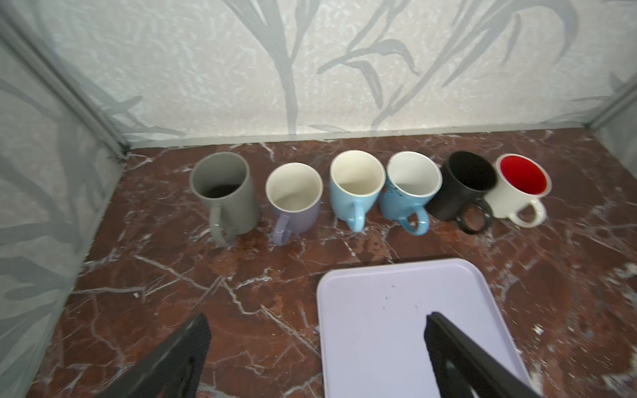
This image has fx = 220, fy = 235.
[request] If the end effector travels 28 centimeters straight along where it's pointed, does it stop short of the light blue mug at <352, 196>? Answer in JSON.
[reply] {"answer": false}
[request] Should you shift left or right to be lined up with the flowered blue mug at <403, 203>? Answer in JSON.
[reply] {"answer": "right"}
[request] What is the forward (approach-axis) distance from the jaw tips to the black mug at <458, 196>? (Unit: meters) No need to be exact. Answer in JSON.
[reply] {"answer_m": 0.26}
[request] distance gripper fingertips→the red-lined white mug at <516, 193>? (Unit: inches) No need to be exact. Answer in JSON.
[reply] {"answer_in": 17}
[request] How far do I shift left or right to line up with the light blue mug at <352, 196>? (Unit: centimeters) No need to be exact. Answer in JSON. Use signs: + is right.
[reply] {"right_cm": 5}
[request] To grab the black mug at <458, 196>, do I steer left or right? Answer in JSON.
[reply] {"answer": "right"}
